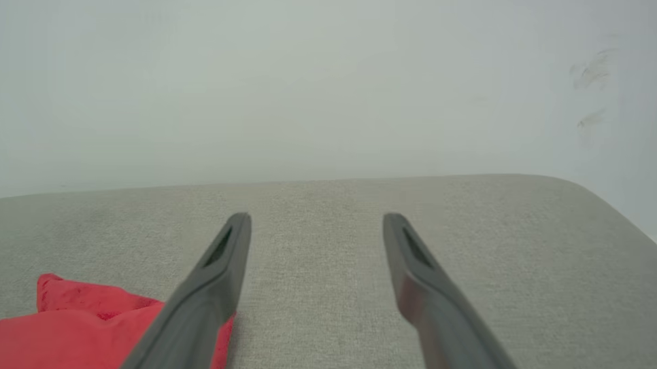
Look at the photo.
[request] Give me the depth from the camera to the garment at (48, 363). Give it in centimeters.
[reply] The camera is 22.1 cm from the garment at (48, 363).
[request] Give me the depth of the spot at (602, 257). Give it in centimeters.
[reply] The camera is 34.3 cm from the spot at (602, 257).
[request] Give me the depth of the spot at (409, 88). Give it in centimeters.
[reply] The camera is 61.5 cm from the spot at (409, 88).
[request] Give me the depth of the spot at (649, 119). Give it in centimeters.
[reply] The camera is 62.1 cm from the spot at (649, 119).
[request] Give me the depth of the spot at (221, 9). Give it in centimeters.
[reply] The camera is 56.7 cm from the spot at (221, 9).
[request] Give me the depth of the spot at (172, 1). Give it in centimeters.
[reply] The camera is 56.4 cm from the spot at (172, 1).
